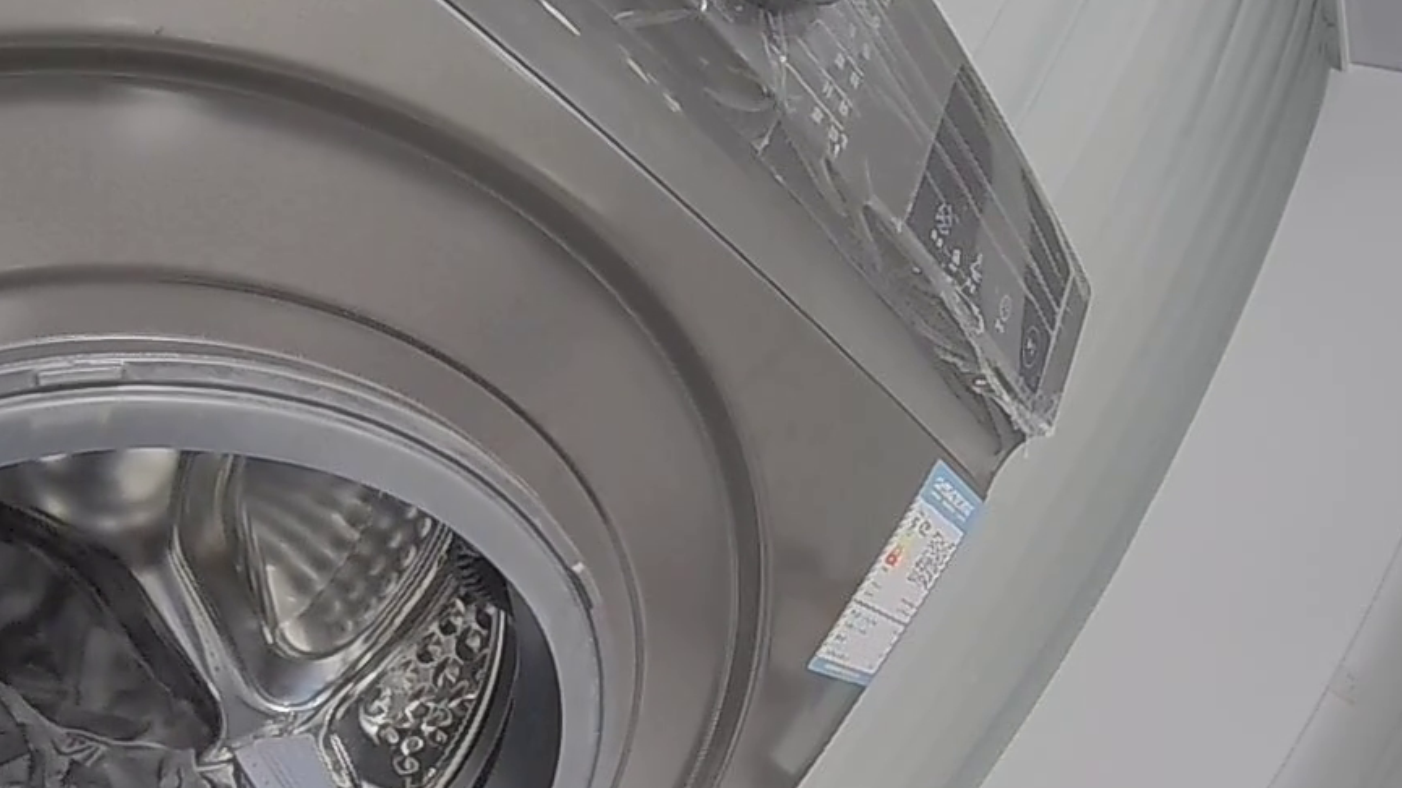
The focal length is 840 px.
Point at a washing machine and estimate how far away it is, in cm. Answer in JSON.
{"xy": [235, 271], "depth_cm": 18.6}
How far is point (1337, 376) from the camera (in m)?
2.000
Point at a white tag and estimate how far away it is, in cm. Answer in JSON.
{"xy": [948, 505], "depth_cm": 37.9}
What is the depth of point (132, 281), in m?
0.174
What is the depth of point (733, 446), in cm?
28.5
